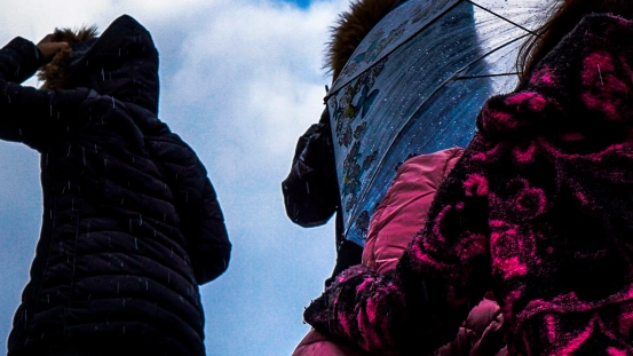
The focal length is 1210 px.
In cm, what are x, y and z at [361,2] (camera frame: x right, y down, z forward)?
(15, -60, 415)

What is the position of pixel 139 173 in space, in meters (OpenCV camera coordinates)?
(-0.60, -0.02, 4.14)

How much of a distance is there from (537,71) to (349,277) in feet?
1.51

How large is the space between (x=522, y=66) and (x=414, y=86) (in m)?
1.17

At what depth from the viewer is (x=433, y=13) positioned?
9.56 feet

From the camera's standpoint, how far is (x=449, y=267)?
71.1 inches

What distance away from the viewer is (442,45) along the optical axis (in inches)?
139

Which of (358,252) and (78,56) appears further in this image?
(78,56)

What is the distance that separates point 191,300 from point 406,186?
195 centimetres

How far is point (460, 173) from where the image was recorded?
185 cm

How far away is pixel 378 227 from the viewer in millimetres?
2193

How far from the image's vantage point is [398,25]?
3.16m

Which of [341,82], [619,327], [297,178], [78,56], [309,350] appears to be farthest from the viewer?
[78,56]

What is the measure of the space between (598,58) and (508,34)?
1.70 meters

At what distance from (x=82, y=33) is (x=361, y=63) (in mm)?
2288

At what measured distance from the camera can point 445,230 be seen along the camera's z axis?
5.96 feet

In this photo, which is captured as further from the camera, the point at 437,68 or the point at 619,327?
the point at 437,68

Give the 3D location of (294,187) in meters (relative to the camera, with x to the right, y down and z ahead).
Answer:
(-0.07, 0.03, 4.06)

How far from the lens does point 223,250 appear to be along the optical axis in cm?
432

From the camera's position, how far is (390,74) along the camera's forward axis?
11.4ft

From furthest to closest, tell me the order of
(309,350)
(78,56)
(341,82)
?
(78,56) → (341,82) → (309,350)

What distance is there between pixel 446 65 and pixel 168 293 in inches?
46.4
